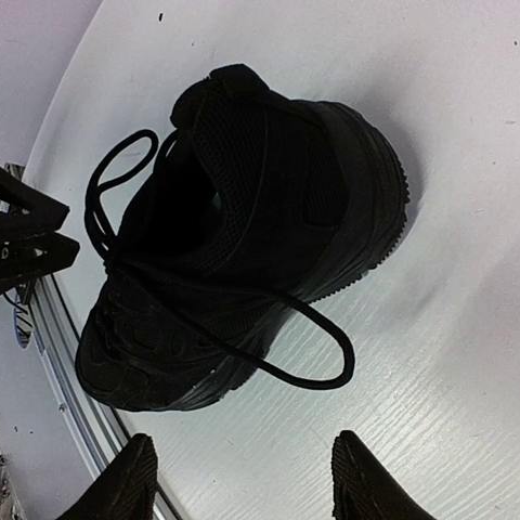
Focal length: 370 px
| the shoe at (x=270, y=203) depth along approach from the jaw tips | 0.063 meters |
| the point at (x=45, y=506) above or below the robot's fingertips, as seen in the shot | below |
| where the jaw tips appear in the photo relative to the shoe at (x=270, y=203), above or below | below |
